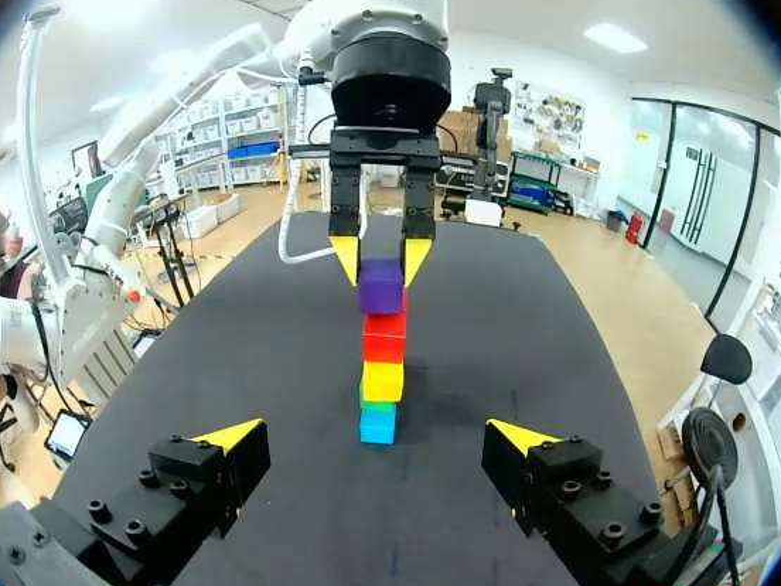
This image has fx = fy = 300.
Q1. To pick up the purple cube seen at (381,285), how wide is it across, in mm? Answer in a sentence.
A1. Measured across, the purple cube seen at (381,285) comes to 30 mm.

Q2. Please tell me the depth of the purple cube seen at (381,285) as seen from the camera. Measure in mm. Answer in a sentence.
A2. Along the camera's viewing axis, the purple cube seen at (381,285) is 205 mm out.

